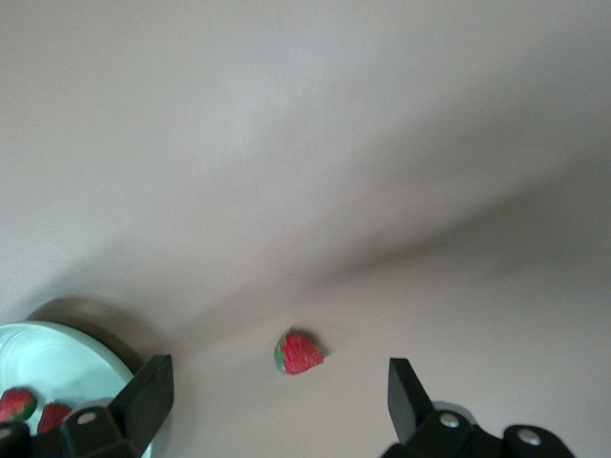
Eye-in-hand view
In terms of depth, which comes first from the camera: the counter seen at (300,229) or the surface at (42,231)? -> The counter seen at (300,229)
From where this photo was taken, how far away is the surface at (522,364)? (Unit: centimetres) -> Around 26.5 centimetres
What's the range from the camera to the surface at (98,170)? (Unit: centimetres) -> Around 29.8 centimetres
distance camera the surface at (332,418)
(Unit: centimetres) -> Around 31.9 centimetres
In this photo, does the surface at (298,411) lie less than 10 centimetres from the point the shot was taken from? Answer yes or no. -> No
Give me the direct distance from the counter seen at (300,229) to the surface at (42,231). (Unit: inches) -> Around 9.4 inches
